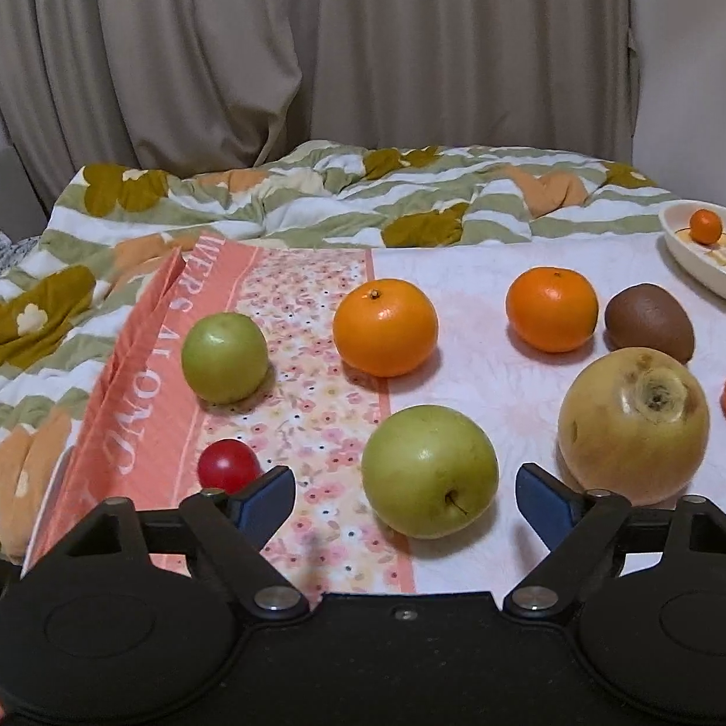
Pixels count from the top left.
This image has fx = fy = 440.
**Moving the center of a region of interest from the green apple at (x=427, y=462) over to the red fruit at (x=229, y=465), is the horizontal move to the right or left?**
left

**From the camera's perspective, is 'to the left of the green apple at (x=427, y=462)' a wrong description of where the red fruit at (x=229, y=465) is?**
no

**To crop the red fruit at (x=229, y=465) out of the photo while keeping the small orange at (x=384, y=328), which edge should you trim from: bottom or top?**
bottom

